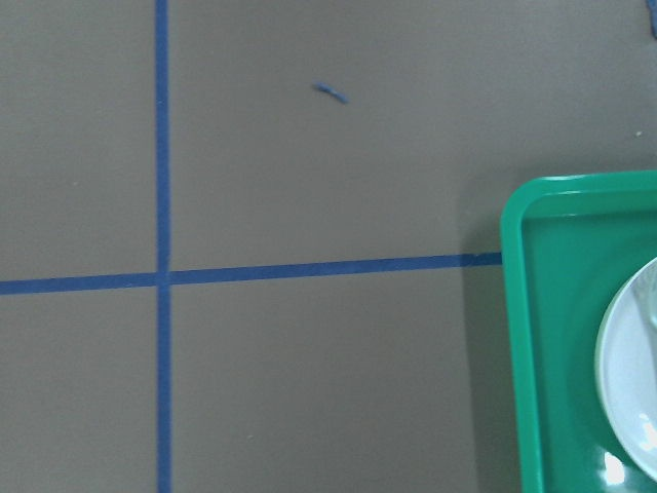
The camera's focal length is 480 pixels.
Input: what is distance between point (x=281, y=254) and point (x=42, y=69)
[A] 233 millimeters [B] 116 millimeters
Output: [A]
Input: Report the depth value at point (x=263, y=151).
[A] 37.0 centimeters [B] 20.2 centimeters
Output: [A]
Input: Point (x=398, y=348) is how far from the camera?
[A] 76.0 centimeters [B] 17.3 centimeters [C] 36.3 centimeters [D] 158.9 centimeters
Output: [C]
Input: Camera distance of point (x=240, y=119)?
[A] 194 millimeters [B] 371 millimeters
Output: [B]
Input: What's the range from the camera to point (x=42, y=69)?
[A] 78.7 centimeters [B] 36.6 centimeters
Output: [B]
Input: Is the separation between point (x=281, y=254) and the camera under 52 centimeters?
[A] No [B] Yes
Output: [B]
